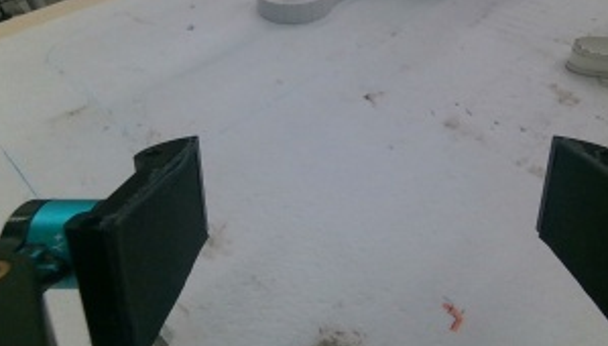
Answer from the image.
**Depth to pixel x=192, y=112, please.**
0.266 m

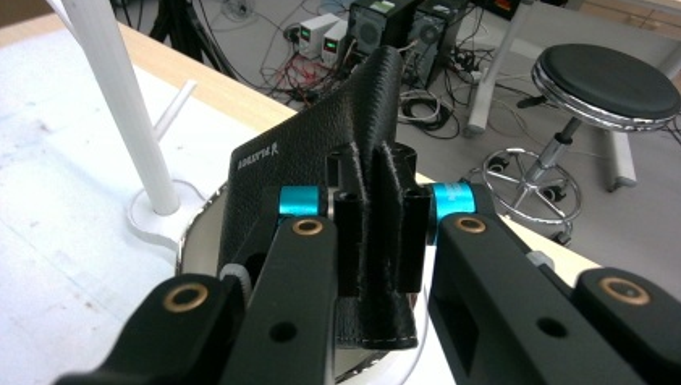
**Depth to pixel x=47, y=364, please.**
0.215 m

